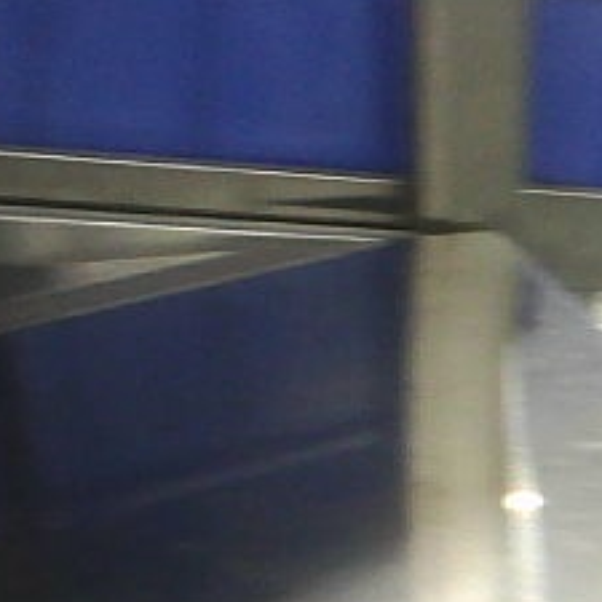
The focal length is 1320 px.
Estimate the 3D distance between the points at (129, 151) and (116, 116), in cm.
2.3
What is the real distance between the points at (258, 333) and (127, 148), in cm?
14.9
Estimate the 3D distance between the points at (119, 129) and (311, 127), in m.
0.12
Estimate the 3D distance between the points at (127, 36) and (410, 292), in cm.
24.4
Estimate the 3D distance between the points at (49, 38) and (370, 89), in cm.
19.8
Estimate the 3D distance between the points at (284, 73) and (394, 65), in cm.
7.1
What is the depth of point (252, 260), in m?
0.81
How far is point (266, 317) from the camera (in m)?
0.89
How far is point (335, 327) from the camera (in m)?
0.90
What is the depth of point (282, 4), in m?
0.82
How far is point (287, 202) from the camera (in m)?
0.83
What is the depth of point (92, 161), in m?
0.79
